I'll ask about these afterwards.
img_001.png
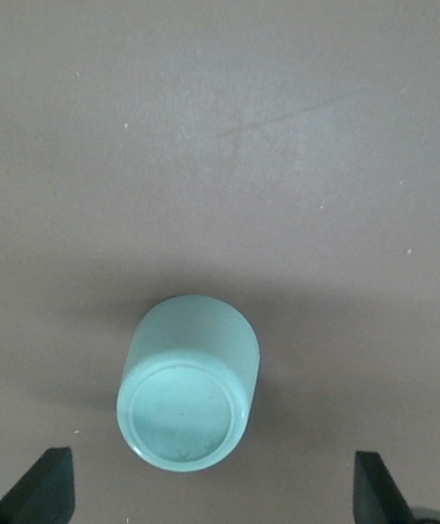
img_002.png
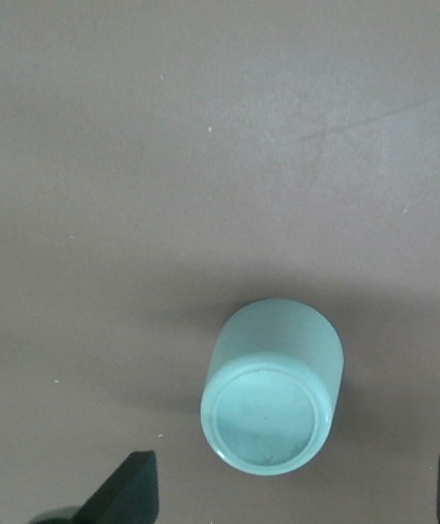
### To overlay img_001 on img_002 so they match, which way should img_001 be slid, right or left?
right

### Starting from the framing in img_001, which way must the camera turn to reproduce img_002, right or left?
left

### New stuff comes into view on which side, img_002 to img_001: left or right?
right

